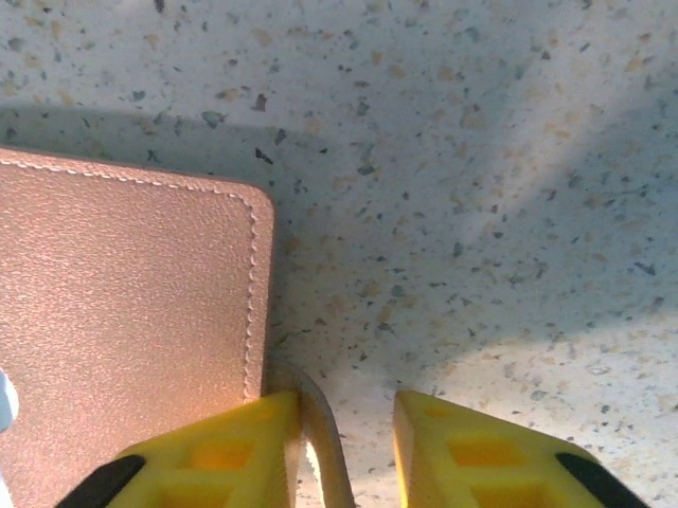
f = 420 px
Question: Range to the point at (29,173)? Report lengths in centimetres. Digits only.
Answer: 7.9

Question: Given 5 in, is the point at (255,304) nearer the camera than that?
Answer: yes

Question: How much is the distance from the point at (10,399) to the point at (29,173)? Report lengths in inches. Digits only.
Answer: 2.1

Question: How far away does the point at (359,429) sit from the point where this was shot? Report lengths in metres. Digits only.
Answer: 0.106

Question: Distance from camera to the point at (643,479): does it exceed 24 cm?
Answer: no

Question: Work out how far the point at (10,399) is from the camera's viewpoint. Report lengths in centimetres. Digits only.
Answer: 9.3

